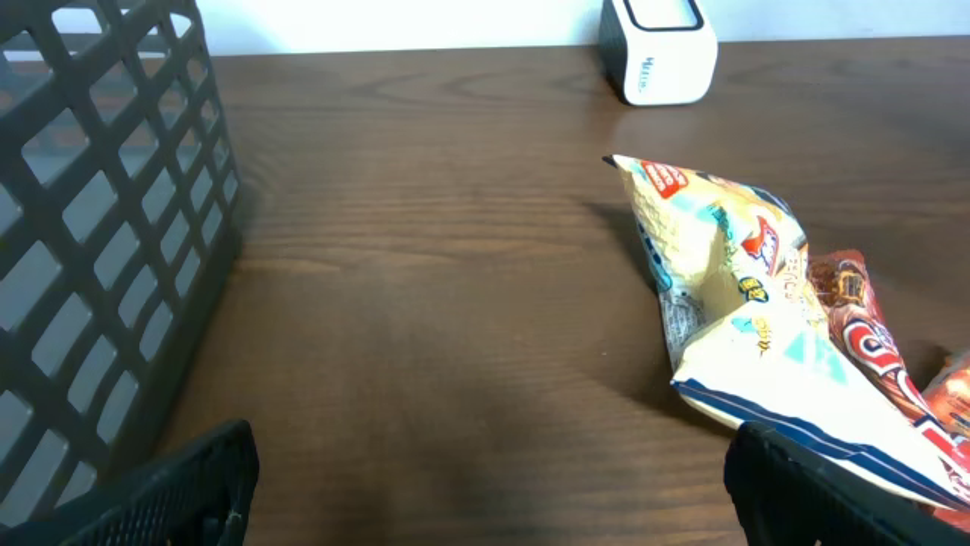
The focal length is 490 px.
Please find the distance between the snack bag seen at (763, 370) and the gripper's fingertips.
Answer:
Distance from the fingertips to the snack bag seen at (763, 370): 13.5 cm.
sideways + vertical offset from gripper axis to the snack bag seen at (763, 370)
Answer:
The sideways and vertical offset from the gripper's axis to the snack bag seen at (763, 370) is 10.3 cm to the right and 4.1 cm down.
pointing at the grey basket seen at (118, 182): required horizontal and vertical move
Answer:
The alignment correction needed for the grey basket in the tool frame is 13.4 cm to the left and 2.4 cm up.
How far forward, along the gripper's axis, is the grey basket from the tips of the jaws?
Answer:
The approach-axis offset between the TCP and the grey basket is 10.2 cm.
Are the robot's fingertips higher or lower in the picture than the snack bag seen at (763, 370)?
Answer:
In the picture, the robot's fingertips appear lower than the snack bag seen at (763, 370).
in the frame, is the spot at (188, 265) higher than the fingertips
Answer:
Yes.
